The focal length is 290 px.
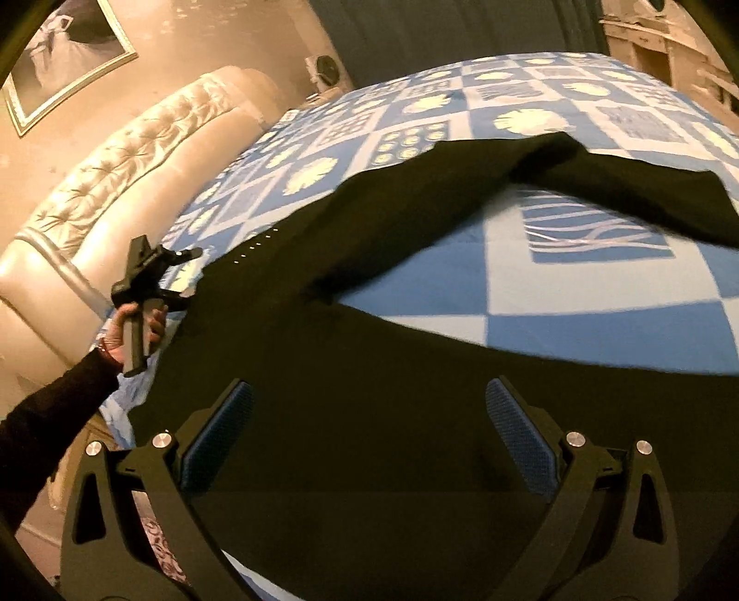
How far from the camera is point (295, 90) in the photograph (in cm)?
182.5

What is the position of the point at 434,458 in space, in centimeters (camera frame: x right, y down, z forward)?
(3.7, 9.0, 13.9)

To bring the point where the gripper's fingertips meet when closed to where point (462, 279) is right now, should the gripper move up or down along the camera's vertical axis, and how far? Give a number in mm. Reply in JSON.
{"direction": "up", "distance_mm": 52}

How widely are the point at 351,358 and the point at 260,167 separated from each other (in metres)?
0.853

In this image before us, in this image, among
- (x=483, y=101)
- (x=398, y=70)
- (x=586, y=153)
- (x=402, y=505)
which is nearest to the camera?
(x=402, y=505)

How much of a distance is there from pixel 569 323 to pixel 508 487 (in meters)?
0.112

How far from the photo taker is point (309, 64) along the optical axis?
178.9 centimetres

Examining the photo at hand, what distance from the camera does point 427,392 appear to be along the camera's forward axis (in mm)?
167

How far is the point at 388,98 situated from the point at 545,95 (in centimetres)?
55.2

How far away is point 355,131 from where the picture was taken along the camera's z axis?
0.622 metres

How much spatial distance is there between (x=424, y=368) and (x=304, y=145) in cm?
80.0

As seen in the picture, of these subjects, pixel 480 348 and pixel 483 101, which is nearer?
pixel 480 348

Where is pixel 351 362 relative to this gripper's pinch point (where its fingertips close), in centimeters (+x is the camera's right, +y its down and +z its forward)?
(-1.4, 0.9, 7.1)

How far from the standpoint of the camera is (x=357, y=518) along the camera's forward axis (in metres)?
0.128

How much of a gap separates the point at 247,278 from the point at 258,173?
1.961 ft

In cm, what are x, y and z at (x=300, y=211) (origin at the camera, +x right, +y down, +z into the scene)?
(-10.3, -13.0, 40.3)

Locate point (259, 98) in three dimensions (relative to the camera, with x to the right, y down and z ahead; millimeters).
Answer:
(-640, -1158, 1253)

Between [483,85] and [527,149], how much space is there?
556 mm

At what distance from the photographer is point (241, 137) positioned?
3.889 ft

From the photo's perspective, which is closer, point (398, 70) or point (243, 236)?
point (243, 236)

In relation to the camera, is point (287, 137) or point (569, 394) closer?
point (569, 394)

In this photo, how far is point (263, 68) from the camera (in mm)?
1532

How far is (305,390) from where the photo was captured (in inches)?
7.84

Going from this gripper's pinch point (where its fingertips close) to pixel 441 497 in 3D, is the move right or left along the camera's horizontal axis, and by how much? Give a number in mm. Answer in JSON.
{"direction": "right", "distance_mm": 37}

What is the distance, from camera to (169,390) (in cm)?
27.7

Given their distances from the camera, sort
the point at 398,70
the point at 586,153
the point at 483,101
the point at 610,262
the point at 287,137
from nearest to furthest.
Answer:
the point at 610,262 → the point at 586,153 → the point at 483,101 → the point at 287,137 → the point at 398,70

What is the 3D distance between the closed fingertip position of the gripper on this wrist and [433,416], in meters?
0.056
